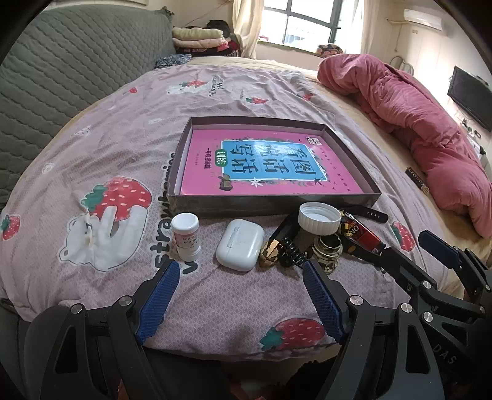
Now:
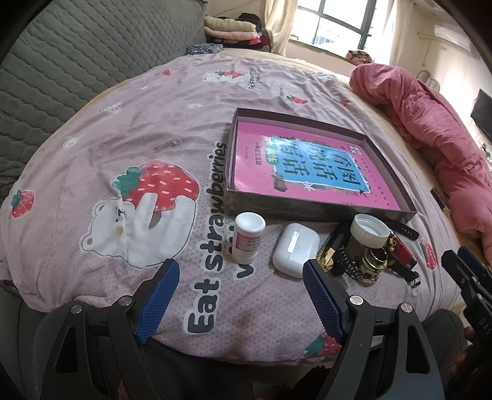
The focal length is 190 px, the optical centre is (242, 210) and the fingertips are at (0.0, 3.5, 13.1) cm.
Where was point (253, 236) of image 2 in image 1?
[186, 234]
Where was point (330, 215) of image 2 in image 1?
[279, 208]
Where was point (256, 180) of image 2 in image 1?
[203, 183]
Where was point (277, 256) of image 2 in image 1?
[218, 251]
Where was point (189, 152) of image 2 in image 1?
[146, 165]
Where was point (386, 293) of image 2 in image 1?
[349, 282]
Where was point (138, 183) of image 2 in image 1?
[102, 198]
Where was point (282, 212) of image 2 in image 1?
[227, 210]
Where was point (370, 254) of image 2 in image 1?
[320, 242]
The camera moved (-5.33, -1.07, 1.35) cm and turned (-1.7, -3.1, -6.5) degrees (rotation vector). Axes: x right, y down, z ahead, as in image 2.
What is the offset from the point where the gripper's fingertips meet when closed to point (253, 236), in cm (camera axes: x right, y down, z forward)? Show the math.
Match in image 1: (186, 234)
Lens distortion: small
Corrected for the turn = (186, 234) rotated by (1.7, 3.1, 6.5) degrees = (195, 222)
Disparity in x = 195 - 253 = -58 px
Pixels from centre = 195 - 242 = -47 px
Depth = (focal length · move right - pixels from centre · move ahead) / disparity = (190 · (-5.33) - (-47) · 1.35) / (-58) = (-1012.7 - (-63.45)) / (-58) = -949.25 / (-58) = 16.4 cm
Right of the camera = (x - centre x) · depth / focal length = (253 - 242) · 16.4 / 190 = 0.9 cm
Down from the camera = (y - centre y) · depth / focal length = (236 - 210) · 16.4 / 190 = 2.2 cm
From the fingertips = (right, down, depth) - fingertips = (0.9, 2.2, 16.4) - (0.0, 3.5, 13.1) = (0.9, -1.3, 3.3) cm
Between the fingers? no
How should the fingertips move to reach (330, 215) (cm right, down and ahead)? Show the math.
Match in image 1: (279, 208)
Lens distortion: too large to triangulate
Depth ≈ 21.4 cm
Right of the camera ≈ 10.7 cm
Down from the camera ≈ 0.6 cm
From the fingertips = (right, down, depth) - fingertips = (10.7, 0.6, 21.4) - (0.0, 3.5, 13.1) = (10.7, -2.9, 8.3) cm
Between the fingers? no
